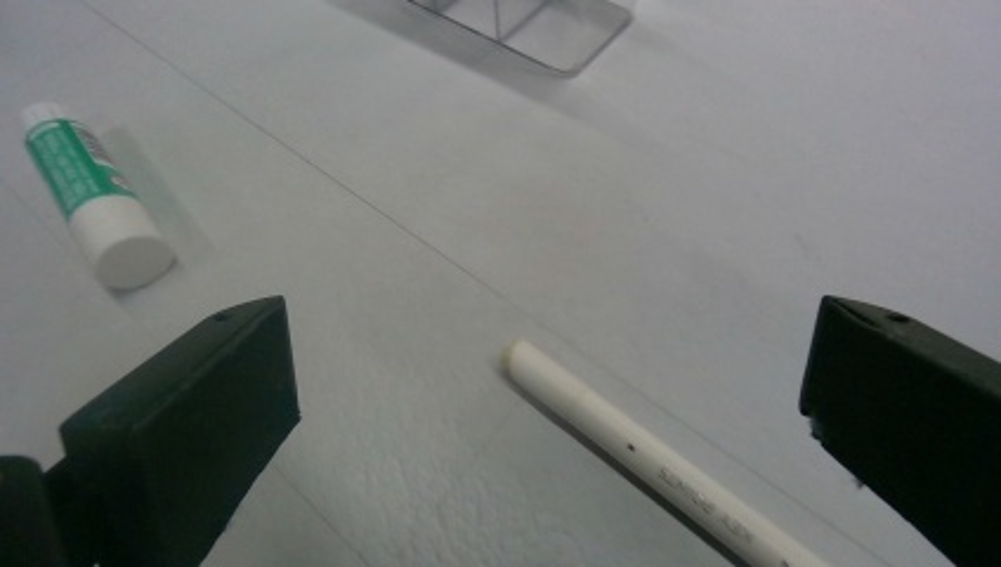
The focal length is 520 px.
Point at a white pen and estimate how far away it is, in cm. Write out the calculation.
Position in the image: (638, 454)
Edge pixels: (647, 482), (671, 450)
Size in the image = sqrt((671 - 647)^2 + (482 - 450)^2) = 40 px
Real size ≈ 1.2 cm
Distance = focal length * real size / size in the image = 520 * 1.2 / 40 = 15.6 cm
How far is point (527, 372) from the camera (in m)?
0.170
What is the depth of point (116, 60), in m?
0.266
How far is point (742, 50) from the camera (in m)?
0.243
